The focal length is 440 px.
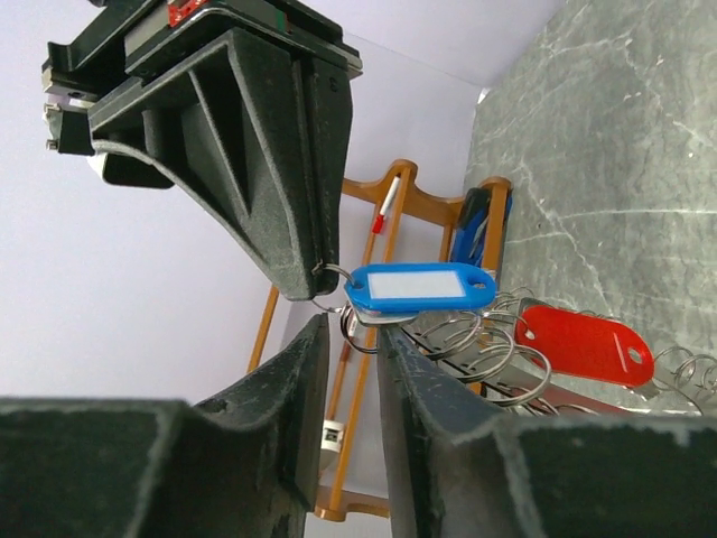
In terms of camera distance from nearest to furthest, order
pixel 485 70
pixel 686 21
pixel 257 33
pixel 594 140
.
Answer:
1. pixel 257 33
2. pixel 686 21
3. pixel 594 140
4. pixel 485 70

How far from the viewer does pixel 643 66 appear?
1.487 feet

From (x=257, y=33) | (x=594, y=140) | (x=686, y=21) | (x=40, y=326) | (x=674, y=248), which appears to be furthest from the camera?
(x=40, y=326)

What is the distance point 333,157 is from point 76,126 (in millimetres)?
147

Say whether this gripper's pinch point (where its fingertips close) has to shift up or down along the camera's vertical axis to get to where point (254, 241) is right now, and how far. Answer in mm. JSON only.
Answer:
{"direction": "up", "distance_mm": 29}

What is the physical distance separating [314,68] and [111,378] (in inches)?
24.57

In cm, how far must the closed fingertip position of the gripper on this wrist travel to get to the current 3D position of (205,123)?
8.9

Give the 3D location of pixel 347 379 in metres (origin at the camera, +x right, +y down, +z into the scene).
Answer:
(-0.015, 0.165, 0.675)

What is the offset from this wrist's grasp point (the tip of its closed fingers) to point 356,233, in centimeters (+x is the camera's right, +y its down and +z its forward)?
(-0.3, -8.6, 62.7)

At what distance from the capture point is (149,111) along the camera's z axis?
158 mm

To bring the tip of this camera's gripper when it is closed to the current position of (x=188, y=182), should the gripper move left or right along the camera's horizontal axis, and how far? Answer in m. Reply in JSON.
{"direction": "left", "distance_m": 0.062}

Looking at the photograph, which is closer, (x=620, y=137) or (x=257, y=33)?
(x=257, y=33)

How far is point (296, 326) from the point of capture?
2.303ft

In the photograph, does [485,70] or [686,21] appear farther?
[485,70]

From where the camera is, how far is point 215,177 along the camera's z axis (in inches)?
6.08

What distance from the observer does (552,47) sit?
65.9cm

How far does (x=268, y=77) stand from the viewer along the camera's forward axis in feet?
0.418

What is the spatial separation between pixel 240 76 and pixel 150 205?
0.638 meters

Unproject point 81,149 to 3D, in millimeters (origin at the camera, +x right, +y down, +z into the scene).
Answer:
(-138, -61, 216)

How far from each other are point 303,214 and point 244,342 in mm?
581

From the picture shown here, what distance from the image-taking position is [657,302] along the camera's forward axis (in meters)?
0.356

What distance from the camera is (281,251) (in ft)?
0.457

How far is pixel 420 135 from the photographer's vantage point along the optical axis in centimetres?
87.8

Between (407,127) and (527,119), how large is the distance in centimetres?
26.3

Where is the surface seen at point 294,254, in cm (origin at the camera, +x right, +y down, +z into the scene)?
(-2.0, -0.5, 13.6)

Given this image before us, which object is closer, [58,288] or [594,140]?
[594,140]

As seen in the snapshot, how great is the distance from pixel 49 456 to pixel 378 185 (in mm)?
717
